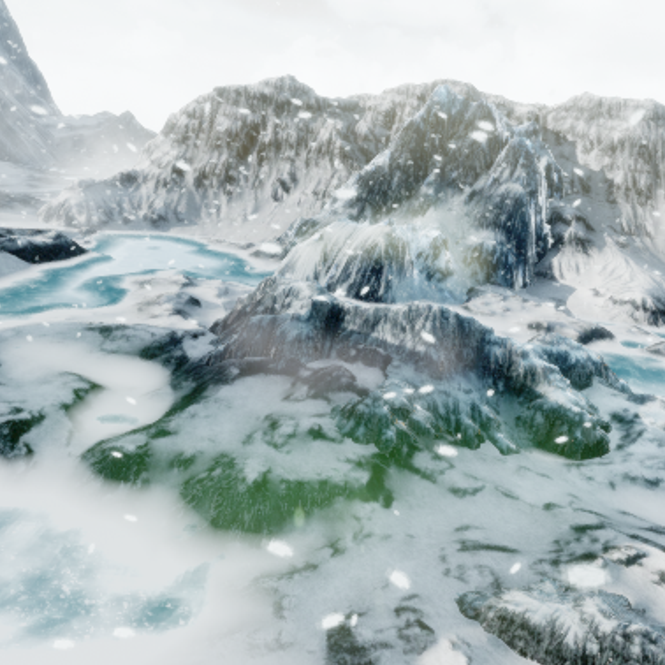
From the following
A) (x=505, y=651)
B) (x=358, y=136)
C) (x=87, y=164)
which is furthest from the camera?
(x=87, y=164)

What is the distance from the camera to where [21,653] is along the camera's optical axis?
364 centimetres

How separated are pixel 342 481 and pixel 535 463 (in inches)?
84.2

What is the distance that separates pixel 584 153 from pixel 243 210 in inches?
438

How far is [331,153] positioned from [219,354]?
13.5 metres

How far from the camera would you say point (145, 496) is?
4.69m

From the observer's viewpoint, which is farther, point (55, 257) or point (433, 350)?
point (55, 257)

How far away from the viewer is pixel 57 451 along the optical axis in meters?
5.18

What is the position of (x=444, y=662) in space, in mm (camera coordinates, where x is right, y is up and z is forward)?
(625, -1794, 3194)

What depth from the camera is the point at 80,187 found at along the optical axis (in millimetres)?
16831

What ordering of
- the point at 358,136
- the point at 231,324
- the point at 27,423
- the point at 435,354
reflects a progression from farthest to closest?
the point at 358,136 > the point at 231,324 > the point at 435,354 > the point at 27,423

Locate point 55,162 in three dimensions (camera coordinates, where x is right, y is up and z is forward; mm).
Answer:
(-17639, 11042, 36782)

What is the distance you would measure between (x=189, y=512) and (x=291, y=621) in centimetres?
130

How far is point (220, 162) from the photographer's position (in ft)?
60.4

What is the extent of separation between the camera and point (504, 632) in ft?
11.3

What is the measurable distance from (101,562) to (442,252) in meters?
10.0

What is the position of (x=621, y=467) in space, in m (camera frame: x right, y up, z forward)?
(2.90, -1.33, 5.53)

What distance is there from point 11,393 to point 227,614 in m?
3.57

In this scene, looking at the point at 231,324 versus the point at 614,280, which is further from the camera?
the point at 614,280

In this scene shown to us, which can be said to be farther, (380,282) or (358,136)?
(358,136)

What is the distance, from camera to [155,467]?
193 inches

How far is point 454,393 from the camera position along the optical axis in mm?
6142

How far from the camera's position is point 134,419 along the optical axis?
596cm
